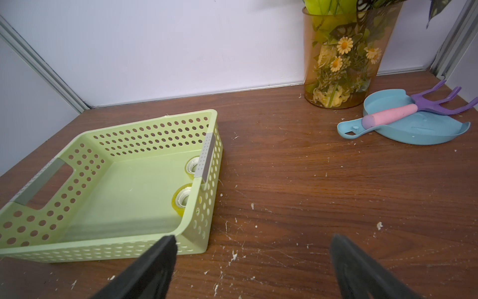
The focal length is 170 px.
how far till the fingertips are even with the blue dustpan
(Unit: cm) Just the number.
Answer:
21.8
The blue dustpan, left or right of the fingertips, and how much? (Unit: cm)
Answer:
right: 30.5
